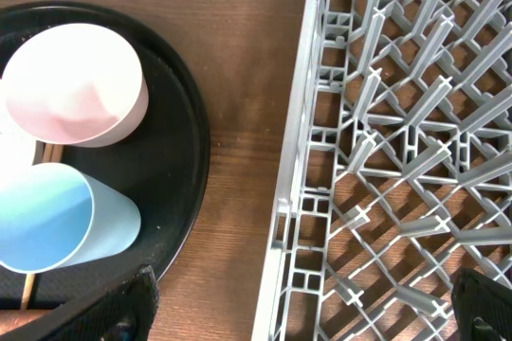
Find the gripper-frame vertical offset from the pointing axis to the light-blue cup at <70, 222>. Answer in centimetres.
Down: 8.3 centimetres

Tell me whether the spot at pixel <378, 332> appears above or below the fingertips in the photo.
Below

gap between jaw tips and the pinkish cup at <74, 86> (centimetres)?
35.2 centimetres

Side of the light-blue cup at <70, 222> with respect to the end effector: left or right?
Left

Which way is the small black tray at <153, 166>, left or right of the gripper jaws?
Left

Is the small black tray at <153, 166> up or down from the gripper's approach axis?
Down

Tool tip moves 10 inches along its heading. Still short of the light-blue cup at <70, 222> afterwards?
No

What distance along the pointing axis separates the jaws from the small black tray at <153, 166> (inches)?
8.3 inches

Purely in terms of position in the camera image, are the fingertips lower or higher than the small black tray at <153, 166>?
Lower

